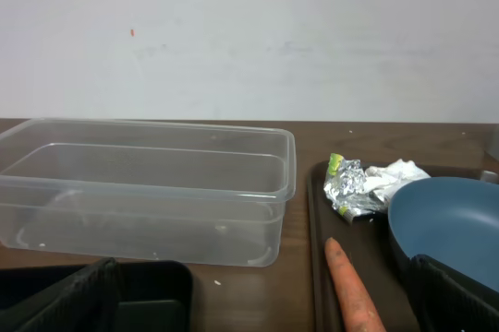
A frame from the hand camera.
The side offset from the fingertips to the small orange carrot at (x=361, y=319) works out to 7.5 centimeters right.
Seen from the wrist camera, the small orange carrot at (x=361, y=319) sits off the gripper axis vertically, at 13.5 centimeters down.
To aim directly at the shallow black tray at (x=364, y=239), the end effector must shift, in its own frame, down.
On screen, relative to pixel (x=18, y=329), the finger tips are higher.
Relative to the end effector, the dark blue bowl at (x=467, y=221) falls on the right.
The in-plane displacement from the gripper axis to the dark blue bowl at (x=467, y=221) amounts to 23.9 centimeters right and 14.1 centimeters down.
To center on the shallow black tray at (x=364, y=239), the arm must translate right.
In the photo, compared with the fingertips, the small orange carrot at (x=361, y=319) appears lower.
